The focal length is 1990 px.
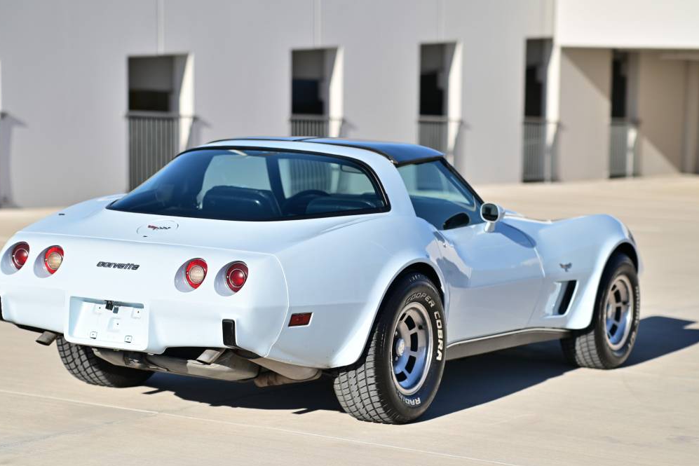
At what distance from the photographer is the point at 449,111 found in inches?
1714

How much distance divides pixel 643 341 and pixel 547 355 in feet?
4.13

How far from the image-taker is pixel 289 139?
10466 mm

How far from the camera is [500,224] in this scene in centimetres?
1089

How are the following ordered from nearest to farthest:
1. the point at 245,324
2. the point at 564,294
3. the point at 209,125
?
the point at 245,324 < the point at 564,294 < the point at 209,125

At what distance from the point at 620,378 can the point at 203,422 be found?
325cm

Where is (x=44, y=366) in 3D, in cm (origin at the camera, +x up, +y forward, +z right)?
(-75, 1112, -171)

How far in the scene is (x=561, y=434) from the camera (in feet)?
29.9

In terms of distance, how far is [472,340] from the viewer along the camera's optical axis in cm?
1018

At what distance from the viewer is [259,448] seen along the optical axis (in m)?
8.37

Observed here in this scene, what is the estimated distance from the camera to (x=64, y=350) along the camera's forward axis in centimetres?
998

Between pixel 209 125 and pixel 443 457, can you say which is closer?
pixel 443 457

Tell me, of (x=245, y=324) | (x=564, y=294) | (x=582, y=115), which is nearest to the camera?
(x=245, y=324)

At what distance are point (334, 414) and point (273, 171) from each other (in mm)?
1313

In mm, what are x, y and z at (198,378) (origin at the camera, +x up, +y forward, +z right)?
(-784, 10745, -815)

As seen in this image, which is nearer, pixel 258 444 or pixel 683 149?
pixel 258 444

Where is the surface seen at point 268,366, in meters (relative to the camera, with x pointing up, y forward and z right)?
(-0.57, 8.48, -0.35)

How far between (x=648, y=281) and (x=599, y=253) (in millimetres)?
7195

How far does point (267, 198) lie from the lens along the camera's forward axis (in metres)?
9.42

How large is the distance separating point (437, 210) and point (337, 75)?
28717mm

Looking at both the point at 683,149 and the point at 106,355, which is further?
the point at 683,149

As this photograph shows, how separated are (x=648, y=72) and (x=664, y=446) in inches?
1718

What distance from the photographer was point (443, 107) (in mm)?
43587
